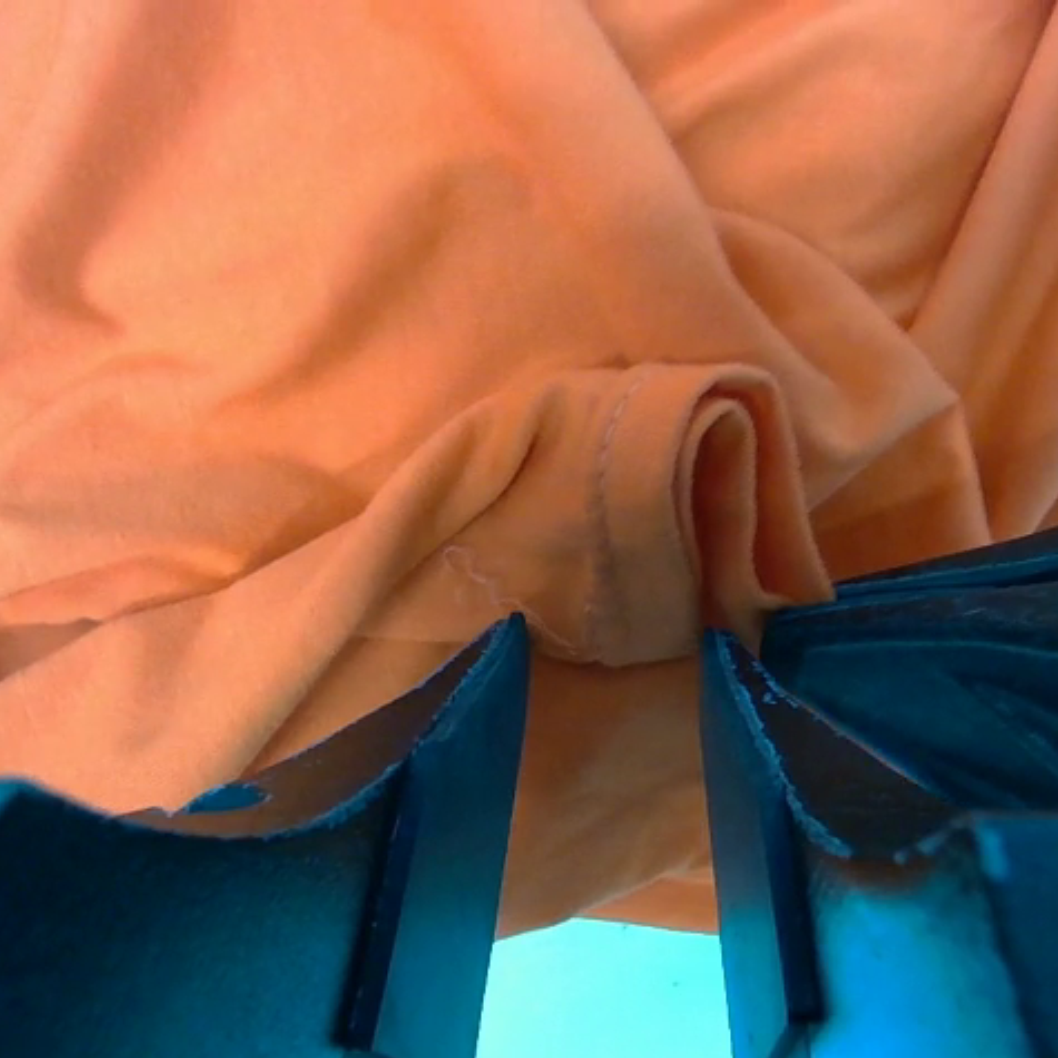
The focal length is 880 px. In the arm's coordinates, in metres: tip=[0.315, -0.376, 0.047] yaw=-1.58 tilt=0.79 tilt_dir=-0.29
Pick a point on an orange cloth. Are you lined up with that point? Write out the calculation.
Orange cloth: pixel (370, 328)
Where the gripper would land if lowered vertically: (612, 643)
Offset right in the picture ≈ -0.038 m
Offset up in the picture ≈ 0.054 m
Picture right, in the arm's axes = (cos(yaw), sin(yaw)) = (cos(-1.58), sin(-1.58)) = (-0.009, -1.000)
Picture up, in the arm's axes = (-sin(yaw), cos(yaw)) = (1.000, -0.009)
Move = offset right * picture right + offset up * picture up = -0.038 * (-0.009, -1.000) + 0.054 * (1.000, -0.009) = (0.054, 0.038) m
New position = tip + move = (0.315, -0.376) + (0.054, 0.038) = (0.369, -0.338) m
Distance to move = sqrt(0.054^2 + 0.038^2) = 0.066 m
Lined up (within 0.02 m)? 0.066 >= 0.02, so no
